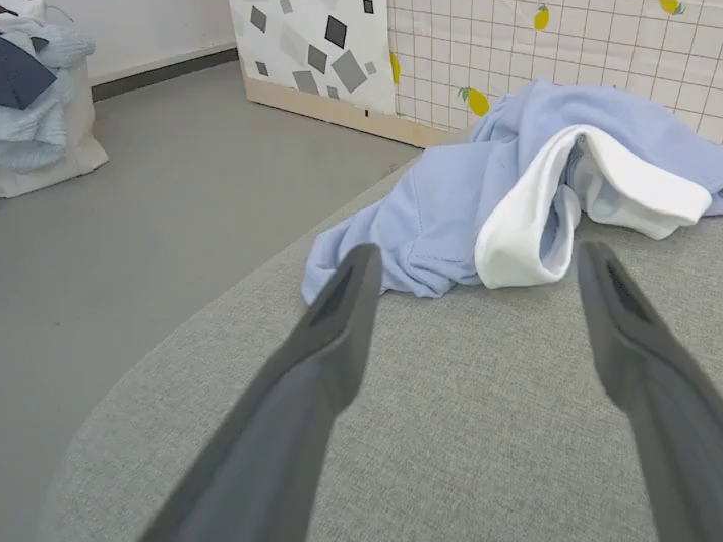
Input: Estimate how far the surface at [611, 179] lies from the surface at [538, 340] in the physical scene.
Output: 10.5 cm
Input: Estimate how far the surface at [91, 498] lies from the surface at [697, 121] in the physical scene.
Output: 99.5 cm
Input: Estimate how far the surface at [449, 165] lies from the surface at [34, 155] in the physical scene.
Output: 116.2 cm
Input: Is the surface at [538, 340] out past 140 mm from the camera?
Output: yes
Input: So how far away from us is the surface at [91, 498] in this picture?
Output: 26.8 cm
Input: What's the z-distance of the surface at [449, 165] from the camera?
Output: 31.8 cm
